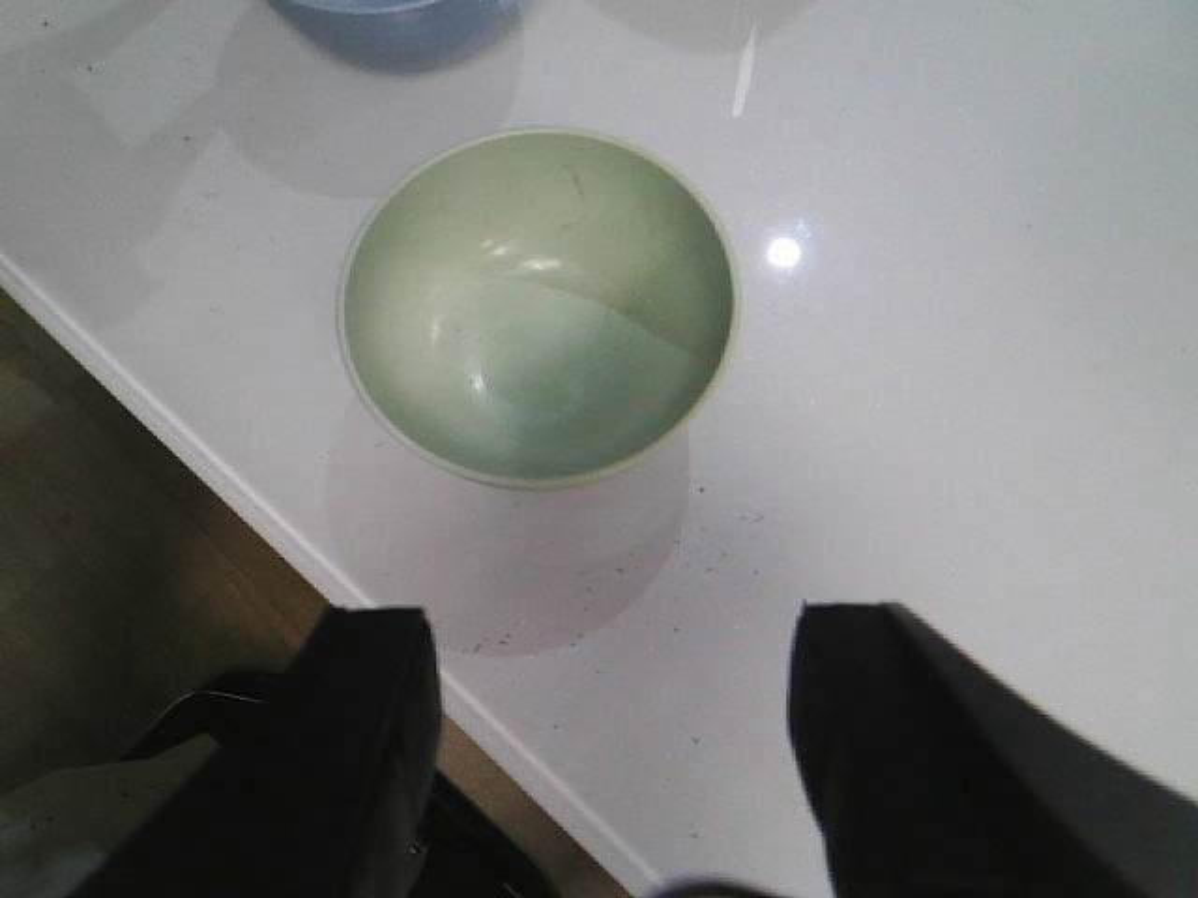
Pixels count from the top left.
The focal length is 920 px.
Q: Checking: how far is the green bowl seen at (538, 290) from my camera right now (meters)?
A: 0.35
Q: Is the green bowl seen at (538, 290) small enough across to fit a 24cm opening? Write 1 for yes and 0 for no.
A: 1
